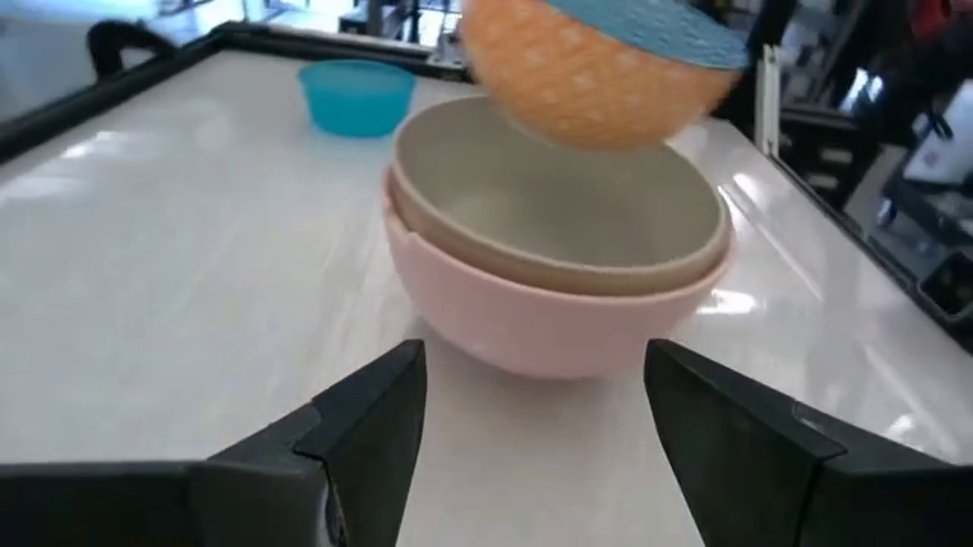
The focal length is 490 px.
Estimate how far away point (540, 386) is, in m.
0.273
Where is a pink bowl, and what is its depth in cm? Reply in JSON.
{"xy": [549, 335], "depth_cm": 20.8}
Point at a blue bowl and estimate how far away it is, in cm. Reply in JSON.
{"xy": [356, 90], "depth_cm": 48.9}
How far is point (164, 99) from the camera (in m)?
0.517
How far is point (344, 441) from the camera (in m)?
0.064
